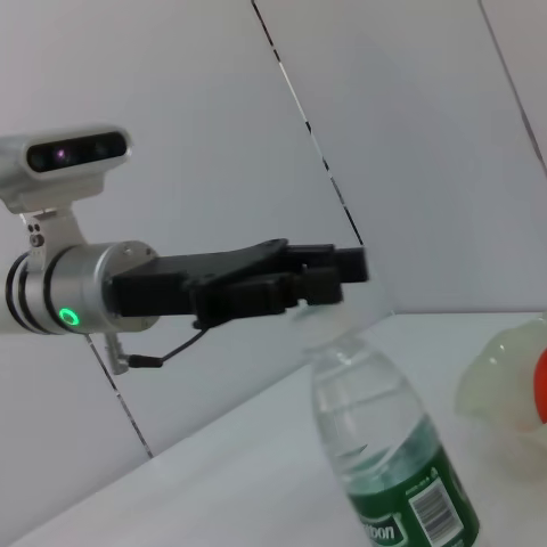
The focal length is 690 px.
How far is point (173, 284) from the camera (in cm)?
36.6
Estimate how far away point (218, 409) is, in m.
0.940
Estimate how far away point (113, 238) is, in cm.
88.6
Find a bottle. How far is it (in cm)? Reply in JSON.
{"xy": [393, 457], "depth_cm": 35.6}
